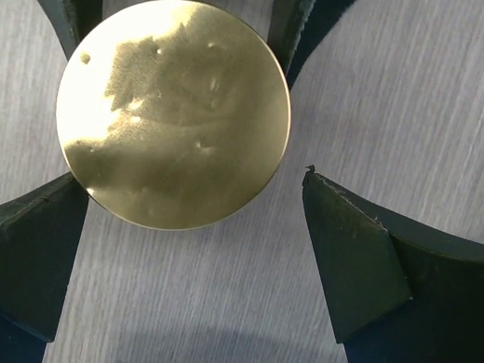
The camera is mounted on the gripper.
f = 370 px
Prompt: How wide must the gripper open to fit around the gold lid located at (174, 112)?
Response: 7.9 cm

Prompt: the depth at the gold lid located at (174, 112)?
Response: 12.3 cm

